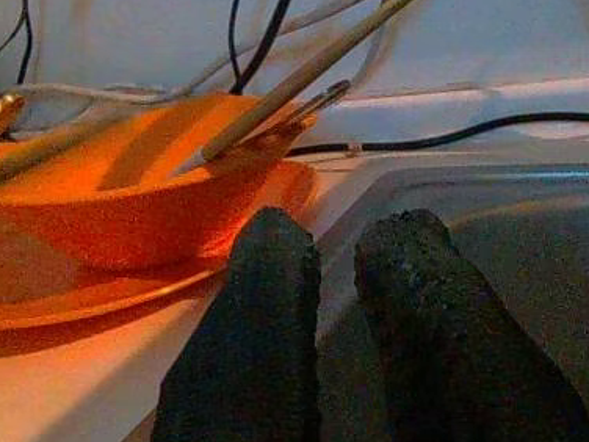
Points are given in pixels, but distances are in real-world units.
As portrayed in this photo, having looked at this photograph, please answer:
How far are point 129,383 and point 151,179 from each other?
18.3 centimetres

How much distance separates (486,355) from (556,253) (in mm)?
272

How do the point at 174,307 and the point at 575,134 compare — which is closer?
the point at 174,307

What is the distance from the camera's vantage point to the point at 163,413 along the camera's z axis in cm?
6.5

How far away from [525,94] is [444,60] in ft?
0.18

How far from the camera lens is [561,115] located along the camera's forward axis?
378mm

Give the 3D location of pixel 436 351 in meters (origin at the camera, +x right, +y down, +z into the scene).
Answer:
(0.016, 0.014, 0.070)

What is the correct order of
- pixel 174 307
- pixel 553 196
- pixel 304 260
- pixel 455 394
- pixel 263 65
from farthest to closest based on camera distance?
pixel 263 65 > pixel 553 196 > pixel 174 307 > pixel 304 260 > pixel 455 394

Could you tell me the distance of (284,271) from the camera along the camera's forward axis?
8.4cm

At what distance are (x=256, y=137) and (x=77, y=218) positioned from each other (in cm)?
7.9

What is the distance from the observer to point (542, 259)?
0.32 meters

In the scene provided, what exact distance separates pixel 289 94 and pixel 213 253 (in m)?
0.10

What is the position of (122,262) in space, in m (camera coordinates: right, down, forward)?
(-0.078, 0.018, 0.287)

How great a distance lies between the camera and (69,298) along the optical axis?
0.27m

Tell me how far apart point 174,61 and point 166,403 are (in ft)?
1.47

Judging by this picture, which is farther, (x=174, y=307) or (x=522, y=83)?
(x=522, y=83)

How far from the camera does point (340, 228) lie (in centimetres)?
32.1

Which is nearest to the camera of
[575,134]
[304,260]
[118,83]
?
[304,260]

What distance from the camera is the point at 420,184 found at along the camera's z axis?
1.168ft

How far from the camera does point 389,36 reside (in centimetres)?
41.4

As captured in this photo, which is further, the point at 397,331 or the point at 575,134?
the point at 575,134

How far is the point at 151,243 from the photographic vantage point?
27.7cm

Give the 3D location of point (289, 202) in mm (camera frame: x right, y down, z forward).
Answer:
(-3, -10, 321)
